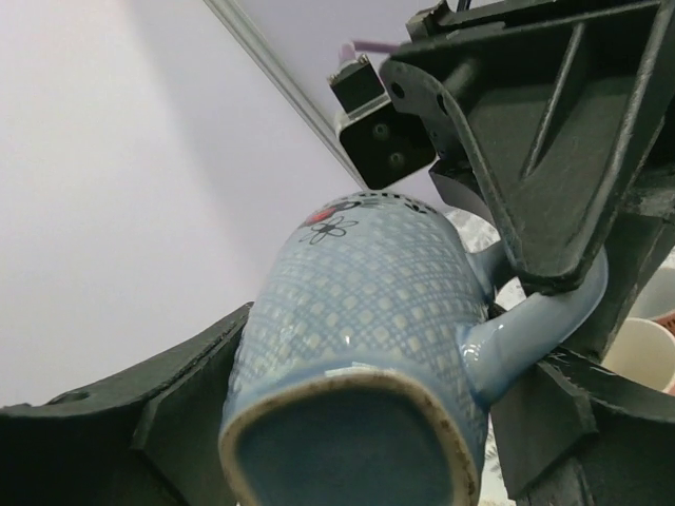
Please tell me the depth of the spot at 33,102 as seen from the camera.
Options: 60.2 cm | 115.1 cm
60.2 cm
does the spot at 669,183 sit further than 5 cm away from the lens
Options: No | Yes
Yes
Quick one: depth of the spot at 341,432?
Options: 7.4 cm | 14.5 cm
7.4 cm
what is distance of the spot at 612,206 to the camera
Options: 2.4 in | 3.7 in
3.7 in
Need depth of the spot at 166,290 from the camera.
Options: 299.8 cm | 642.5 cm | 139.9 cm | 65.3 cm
65.3 cm
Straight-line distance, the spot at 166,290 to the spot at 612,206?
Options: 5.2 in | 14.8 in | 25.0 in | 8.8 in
25.0 in
